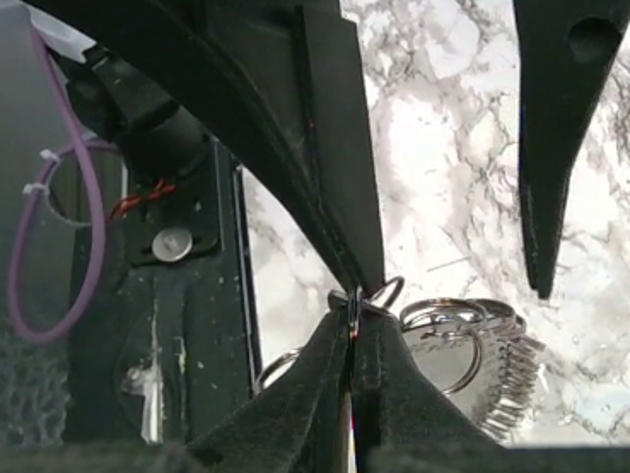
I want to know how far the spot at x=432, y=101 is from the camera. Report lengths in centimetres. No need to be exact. The spot at x=432, y=101 sits about 55 centimetres away.
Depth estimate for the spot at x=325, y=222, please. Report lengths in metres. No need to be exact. Its depth is about 0.15 metres.
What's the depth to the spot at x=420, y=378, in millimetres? 101 millimetres, roughly.
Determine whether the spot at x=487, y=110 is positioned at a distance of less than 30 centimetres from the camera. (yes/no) No.
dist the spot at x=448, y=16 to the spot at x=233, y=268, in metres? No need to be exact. My estimate is 0.31 metres.
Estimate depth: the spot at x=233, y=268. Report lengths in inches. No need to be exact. About 20 inches from the camera.
